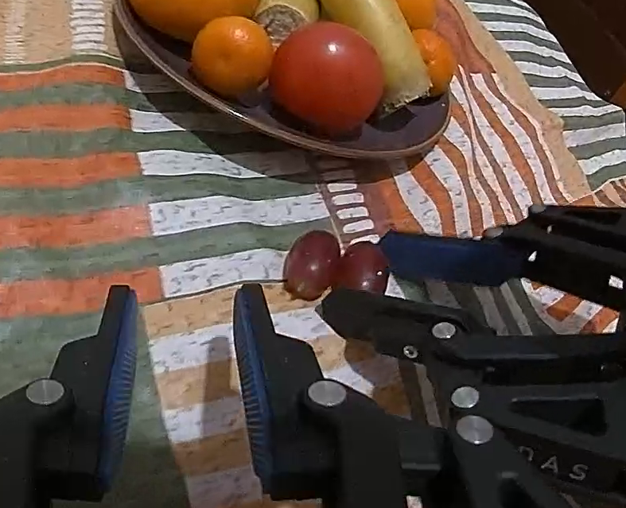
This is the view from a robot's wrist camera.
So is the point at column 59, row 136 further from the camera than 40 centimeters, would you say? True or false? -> False.
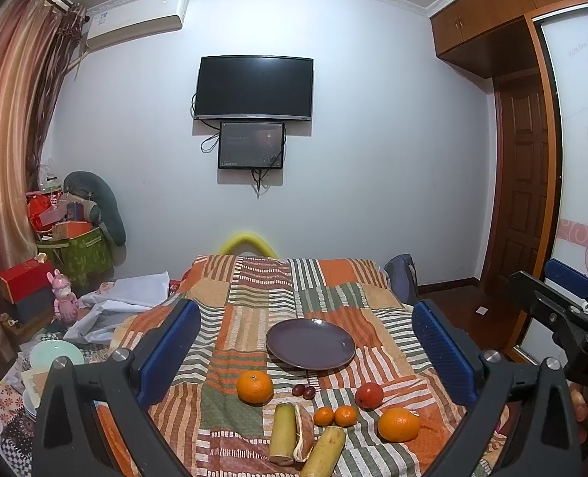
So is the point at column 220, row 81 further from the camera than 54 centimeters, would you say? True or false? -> True.
